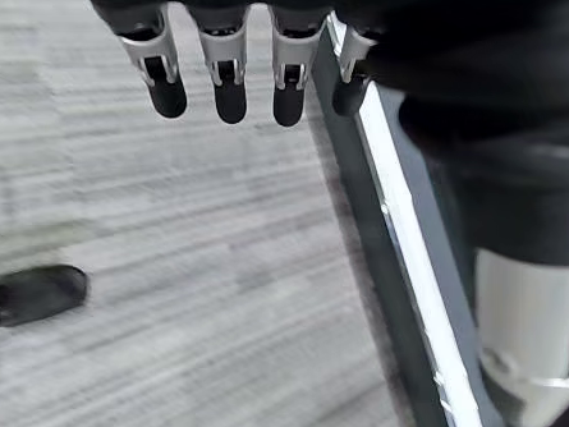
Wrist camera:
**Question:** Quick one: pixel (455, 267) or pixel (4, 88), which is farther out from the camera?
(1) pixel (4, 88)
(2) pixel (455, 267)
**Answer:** 2

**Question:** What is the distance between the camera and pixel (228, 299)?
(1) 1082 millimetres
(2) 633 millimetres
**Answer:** 2

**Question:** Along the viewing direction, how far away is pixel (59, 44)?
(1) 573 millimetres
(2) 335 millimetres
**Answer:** 1

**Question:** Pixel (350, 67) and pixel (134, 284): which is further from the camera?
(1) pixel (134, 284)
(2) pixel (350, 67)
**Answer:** 1

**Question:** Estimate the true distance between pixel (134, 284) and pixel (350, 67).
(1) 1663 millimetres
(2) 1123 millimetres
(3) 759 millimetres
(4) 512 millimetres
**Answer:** 4

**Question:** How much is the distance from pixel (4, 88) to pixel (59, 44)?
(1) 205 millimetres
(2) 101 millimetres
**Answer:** 2

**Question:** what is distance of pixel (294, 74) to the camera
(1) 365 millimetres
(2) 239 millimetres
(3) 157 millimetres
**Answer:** 3

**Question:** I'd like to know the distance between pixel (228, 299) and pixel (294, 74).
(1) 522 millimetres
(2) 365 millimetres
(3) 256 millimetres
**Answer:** 1

